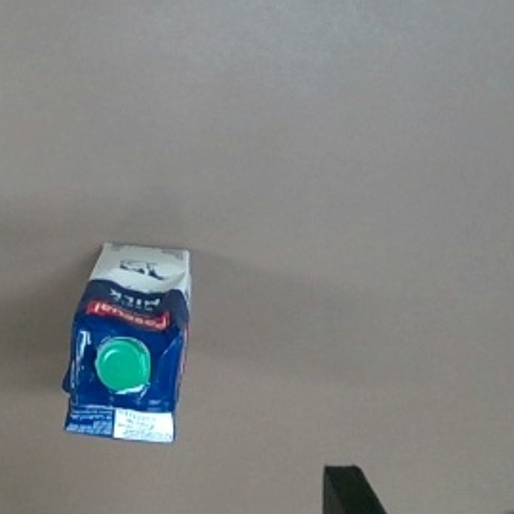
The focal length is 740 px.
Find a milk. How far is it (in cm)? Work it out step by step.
Location: (128, 368)
Edge pixels: (73, 334), (186, 349)
Size in pixels = √((186 − 73)² + (349 − 334)²) = 114 px
Actual size ≈ 7.3 cm
Distance from the camera = focal length × actual size / size in pixels = 740 × 7.3 / 114 = 47.4 cm
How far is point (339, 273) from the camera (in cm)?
63.9
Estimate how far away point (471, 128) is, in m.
0.616
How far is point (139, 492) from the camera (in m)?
0.677
